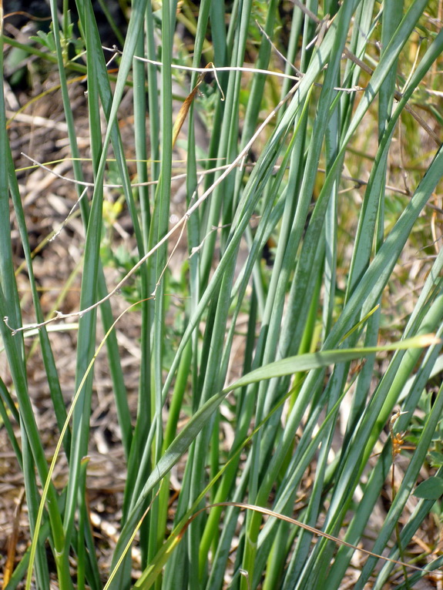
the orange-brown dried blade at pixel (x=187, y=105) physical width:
0.4 cm
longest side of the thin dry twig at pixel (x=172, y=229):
17.7 cm
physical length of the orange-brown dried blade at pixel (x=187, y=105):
4.8 cm
